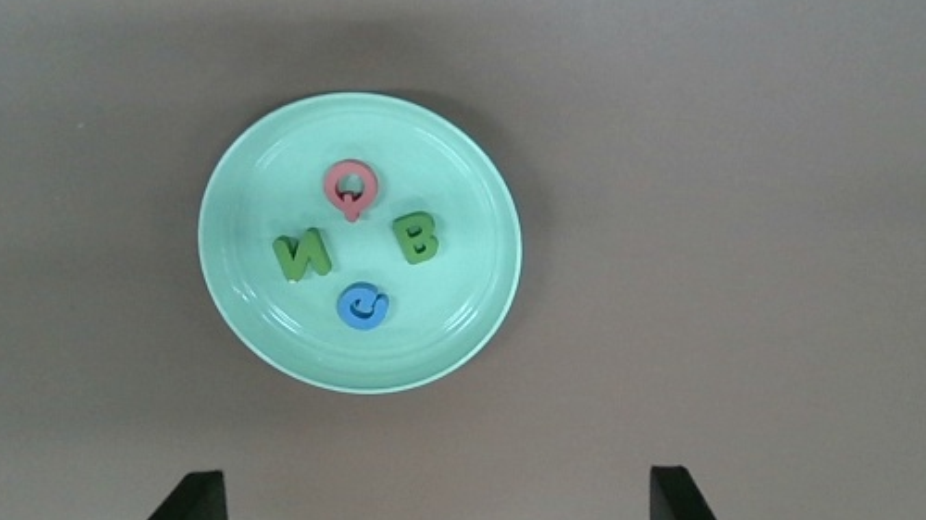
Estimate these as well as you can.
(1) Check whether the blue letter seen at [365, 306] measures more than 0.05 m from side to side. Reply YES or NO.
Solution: NO
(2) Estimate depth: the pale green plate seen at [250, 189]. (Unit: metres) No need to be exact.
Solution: 0.44 m
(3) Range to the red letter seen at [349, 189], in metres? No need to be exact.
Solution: 0.45 m
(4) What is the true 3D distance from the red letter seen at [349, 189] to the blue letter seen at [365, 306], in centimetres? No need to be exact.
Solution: 8 cm
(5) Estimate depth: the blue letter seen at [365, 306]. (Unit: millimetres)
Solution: 472 mm
